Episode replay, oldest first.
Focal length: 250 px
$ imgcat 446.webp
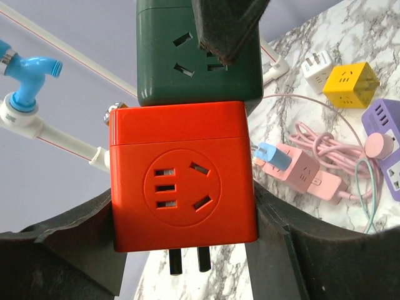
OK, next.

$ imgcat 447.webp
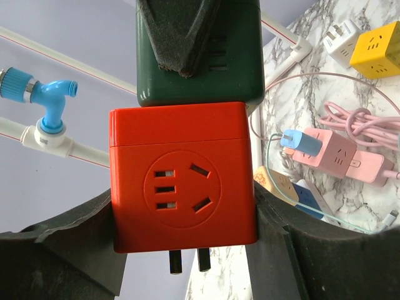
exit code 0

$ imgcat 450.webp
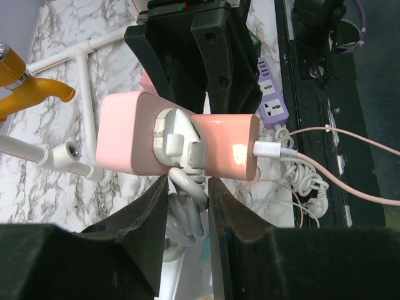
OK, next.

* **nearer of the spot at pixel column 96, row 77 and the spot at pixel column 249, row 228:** The spot at pixel column 249, row 228.
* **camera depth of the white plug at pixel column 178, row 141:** 13.0 cm.
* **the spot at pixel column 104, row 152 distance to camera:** 12.5 cm.
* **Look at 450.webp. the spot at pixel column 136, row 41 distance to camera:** 17.0 cm.
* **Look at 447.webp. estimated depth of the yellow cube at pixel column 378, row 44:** 37.6 cm.
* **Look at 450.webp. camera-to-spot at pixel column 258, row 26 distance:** 60.1 cm.
